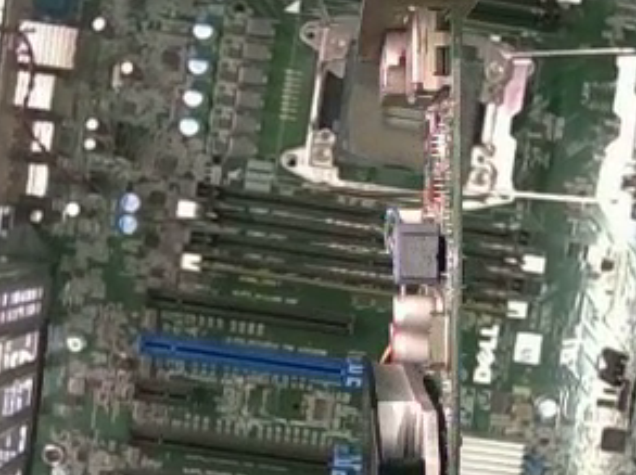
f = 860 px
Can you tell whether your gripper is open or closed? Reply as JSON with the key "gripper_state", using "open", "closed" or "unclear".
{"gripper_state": "unclear"}
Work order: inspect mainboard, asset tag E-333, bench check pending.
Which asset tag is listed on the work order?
E-333
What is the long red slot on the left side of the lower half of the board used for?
That long slot is blue, not red; it looks like an expansion card slot.
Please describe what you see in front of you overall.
The view looks down on a green computer circuit board with rows of long slots, small round capacitors and a metal-framed square area near the top. A second board, seen edge-on with components sticking out of its side, stands vertically in front of it. The image is somewhat blurry, with shiny metal along the right side.
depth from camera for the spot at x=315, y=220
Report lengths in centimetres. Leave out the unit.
37.6
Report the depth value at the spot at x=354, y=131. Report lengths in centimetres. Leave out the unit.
37.5
